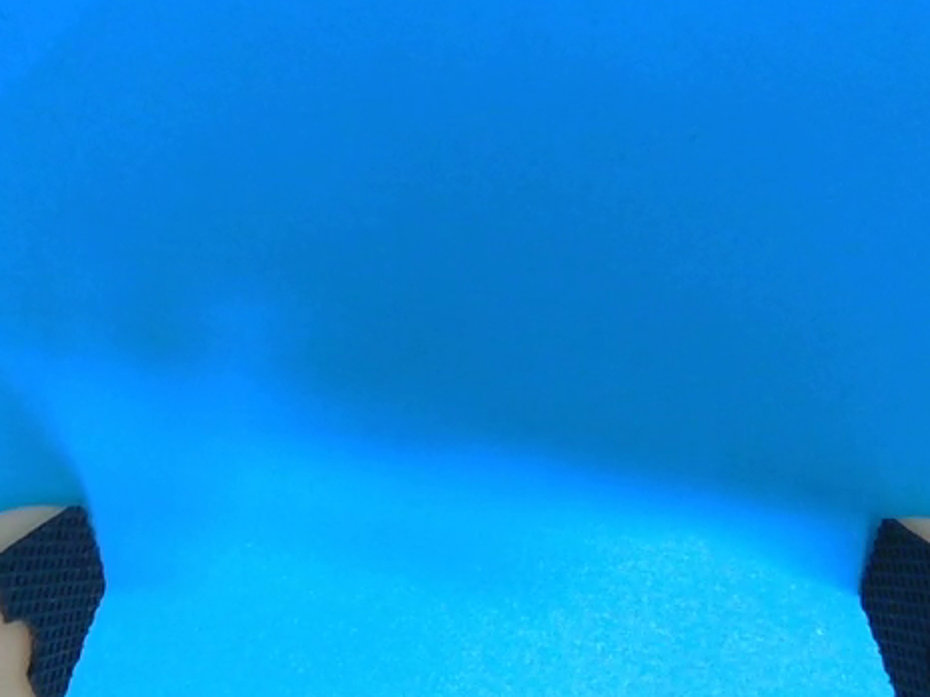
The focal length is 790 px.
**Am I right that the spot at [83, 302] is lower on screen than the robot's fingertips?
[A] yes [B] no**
B

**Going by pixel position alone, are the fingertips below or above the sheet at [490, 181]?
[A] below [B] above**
A

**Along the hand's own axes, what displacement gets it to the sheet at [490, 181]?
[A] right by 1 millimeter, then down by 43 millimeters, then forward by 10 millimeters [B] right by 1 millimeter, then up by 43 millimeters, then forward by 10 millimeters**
B

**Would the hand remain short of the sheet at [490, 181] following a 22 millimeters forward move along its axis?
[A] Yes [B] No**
B

